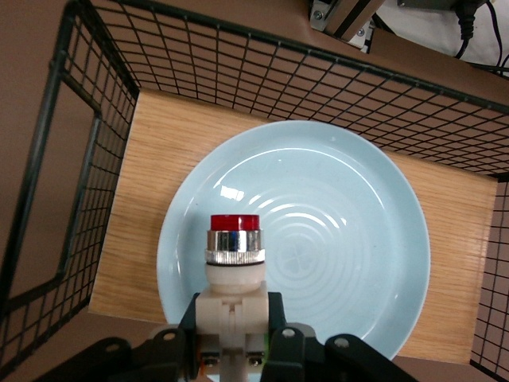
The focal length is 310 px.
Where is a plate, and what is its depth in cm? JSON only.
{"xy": [343, 223], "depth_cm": 23.0}
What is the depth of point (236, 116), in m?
0.220
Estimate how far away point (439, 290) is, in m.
0.244
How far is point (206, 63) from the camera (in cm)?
17.8
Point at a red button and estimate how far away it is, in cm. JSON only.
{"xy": [219, 222], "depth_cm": 13.7}
